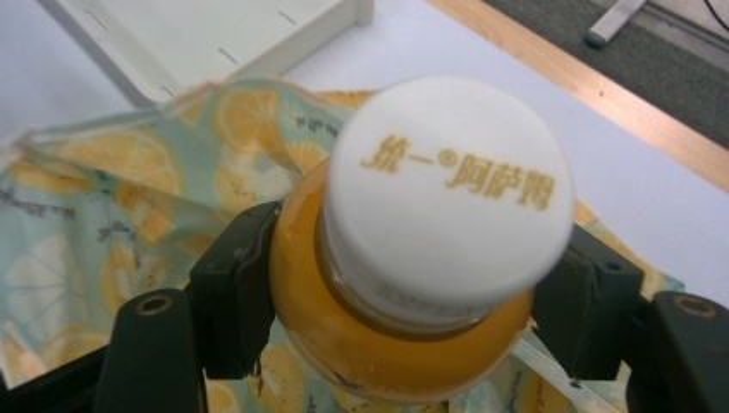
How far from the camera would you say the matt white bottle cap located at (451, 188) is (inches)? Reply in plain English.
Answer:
Roughly 2.1 inches from the viewpoint.
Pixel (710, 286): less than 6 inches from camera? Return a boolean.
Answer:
false
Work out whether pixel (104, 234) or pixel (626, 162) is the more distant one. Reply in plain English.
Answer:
That would be pixel (626, 162).
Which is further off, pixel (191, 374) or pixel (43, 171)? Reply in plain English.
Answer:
Pixel (43, 171) is farther.
